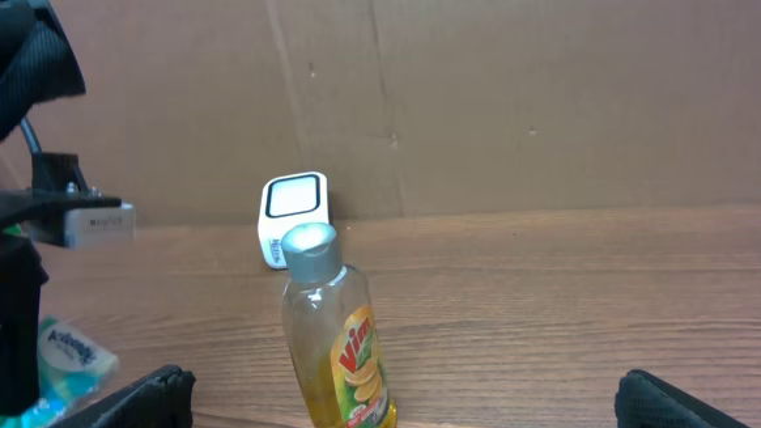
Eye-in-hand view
### Scanning the picture left to right like English text, which would you reach first, the bottle seen at x=327, y=308 or the teal packet seen at x=76, y=365?
the teal packet

### If the bottle seen at x=327, y=308 and the teal packet seen at x=76, y=365 swapped places, which way would the bottle seen at x=327, y=308 have to move across the image, left or right?
left

